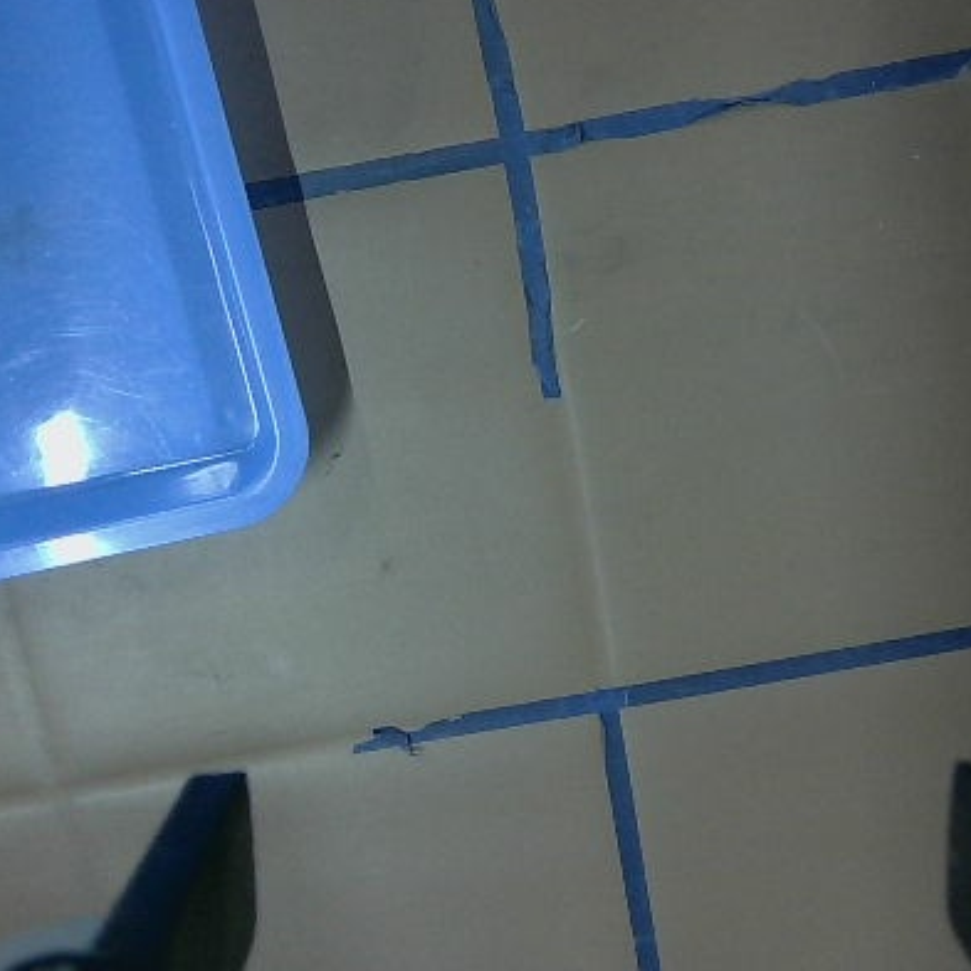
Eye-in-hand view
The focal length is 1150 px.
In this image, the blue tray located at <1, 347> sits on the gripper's left.
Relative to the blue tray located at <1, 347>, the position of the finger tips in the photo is lower.
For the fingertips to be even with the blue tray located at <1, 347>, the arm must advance 30.4 centimeters.
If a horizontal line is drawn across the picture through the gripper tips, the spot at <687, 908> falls below it.
